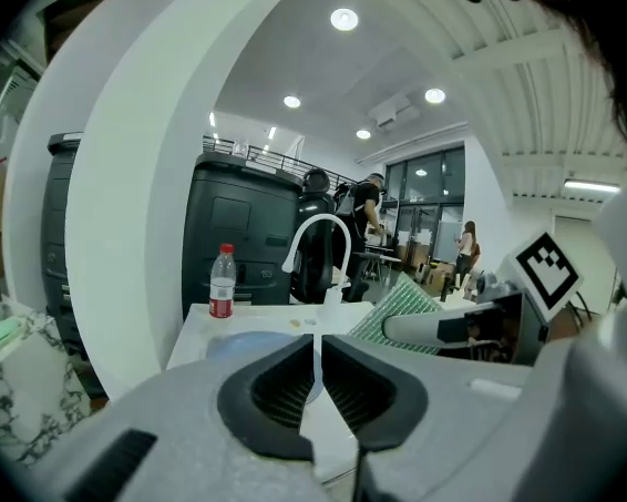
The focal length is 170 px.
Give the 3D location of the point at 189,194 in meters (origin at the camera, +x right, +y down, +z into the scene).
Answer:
(-0.497, -0.229, 0.572)

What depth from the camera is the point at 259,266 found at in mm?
757

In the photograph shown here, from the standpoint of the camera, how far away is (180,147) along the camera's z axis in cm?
28.4

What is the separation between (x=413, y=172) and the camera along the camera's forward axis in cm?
540.0

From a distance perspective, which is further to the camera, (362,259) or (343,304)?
(362,259)

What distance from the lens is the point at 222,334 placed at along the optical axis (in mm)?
379

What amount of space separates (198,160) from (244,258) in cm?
44.8

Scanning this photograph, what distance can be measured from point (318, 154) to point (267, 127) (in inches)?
83.06

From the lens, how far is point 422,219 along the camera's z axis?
200.44 inches

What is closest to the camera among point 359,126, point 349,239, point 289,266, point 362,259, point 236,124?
point 289,266

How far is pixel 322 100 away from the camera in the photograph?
405.0 centimetres

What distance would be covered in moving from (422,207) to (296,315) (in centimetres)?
619.9

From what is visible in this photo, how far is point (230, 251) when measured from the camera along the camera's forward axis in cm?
39.7

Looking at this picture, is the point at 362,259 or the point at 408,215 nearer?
the point at 362,259

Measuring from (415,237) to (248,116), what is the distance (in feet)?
23.054

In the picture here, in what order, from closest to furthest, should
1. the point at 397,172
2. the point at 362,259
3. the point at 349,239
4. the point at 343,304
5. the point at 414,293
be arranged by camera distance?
the point at 414,293, the point at 349,239, the point at 343,304, the point at 362,259, the point at 397,172

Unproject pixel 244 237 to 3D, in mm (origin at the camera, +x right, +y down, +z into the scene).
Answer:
(-300, -58, 695)

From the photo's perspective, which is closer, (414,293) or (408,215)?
(414,293)

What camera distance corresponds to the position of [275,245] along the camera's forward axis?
78.8cm

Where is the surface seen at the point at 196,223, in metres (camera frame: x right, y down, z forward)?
(-0.467, -0.112, 0.591)

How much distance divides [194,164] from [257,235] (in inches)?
15.11

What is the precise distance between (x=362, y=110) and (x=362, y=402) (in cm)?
639.4

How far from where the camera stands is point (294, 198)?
817mm
